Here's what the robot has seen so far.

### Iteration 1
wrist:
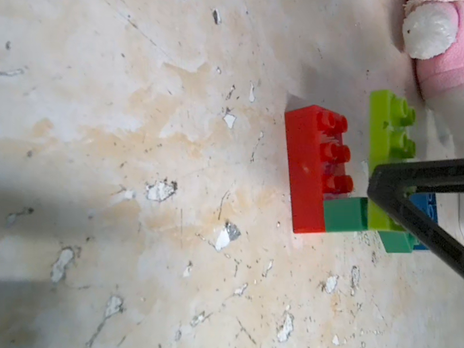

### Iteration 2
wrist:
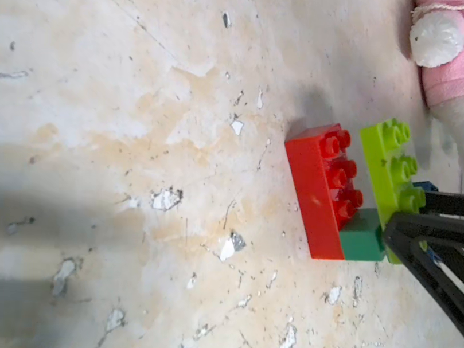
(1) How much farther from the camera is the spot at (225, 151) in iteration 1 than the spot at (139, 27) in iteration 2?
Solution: 3.8 cm
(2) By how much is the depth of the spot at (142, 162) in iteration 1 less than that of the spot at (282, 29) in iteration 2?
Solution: 7.6 cm
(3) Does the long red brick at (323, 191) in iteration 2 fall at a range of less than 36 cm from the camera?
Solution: yes
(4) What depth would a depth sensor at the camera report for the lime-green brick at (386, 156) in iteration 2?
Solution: 17.3 cm
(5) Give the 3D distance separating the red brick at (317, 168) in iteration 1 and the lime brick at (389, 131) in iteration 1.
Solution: 4.0 cm
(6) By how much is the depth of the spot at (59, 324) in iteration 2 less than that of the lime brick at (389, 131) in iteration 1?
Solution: 7.5 cm
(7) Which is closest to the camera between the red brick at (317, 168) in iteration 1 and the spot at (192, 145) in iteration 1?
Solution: the spot at (192, 145) in iteration 1
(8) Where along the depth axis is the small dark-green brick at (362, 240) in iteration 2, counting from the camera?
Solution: 19.2 cm
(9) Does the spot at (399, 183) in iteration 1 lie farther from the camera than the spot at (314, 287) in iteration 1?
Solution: no
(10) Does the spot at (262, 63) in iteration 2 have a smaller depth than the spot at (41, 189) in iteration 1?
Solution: no
